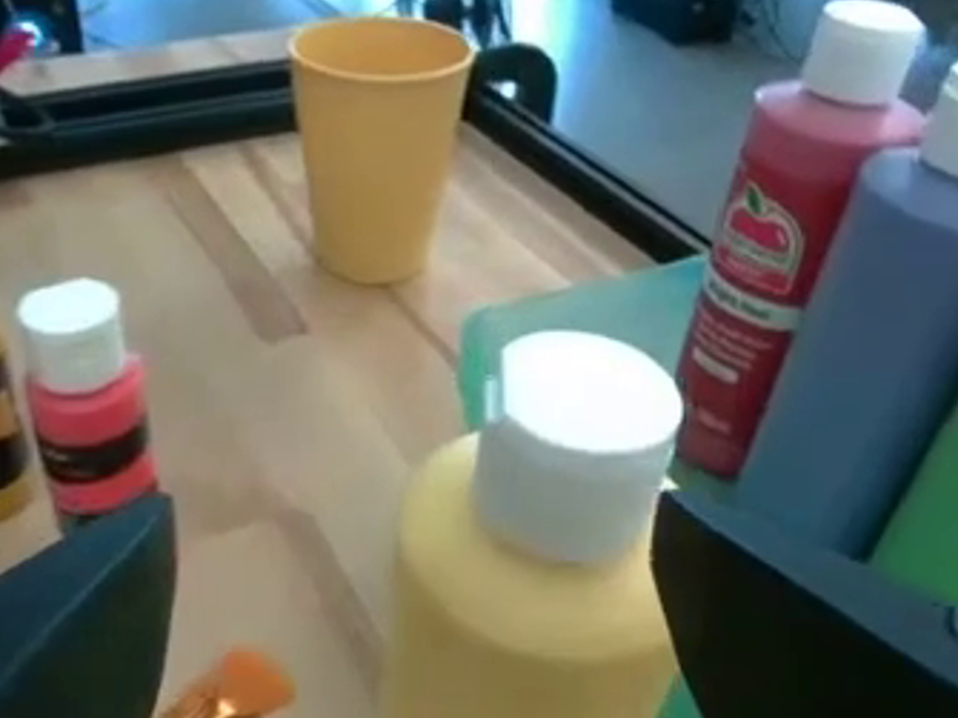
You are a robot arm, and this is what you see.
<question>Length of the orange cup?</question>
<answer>About 12.2 centimeters</answer>
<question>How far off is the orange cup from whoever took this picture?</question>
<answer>About 41.1 centimeters</answer>
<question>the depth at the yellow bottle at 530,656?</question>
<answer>About 13.0 centimeters</answer>
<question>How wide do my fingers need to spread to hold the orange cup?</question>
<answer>About 6.5 centimeters</answer>
